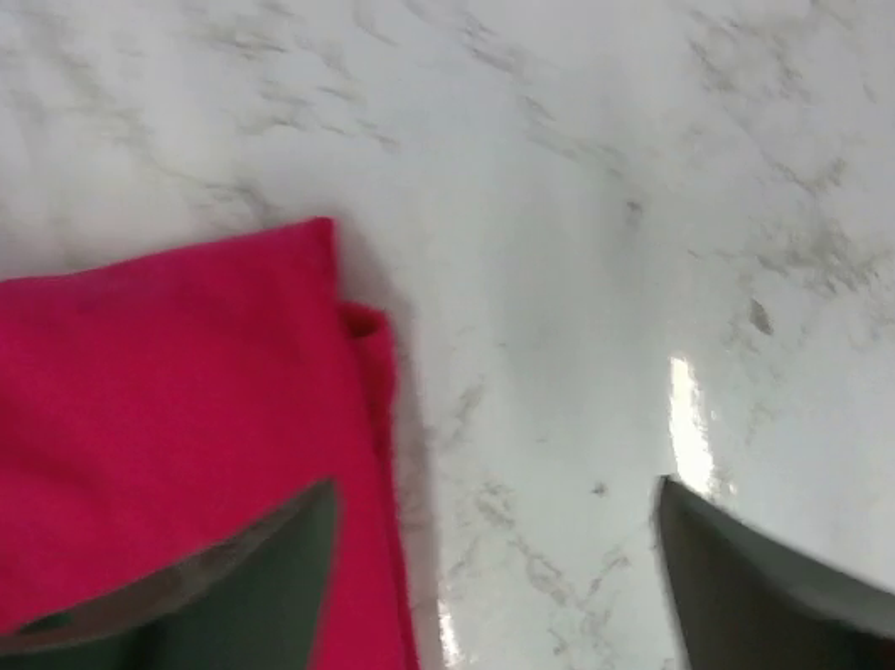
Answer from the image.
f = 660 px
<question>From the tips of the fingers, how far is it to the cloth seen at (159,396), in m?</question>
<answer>About 0.134 m.</answer>
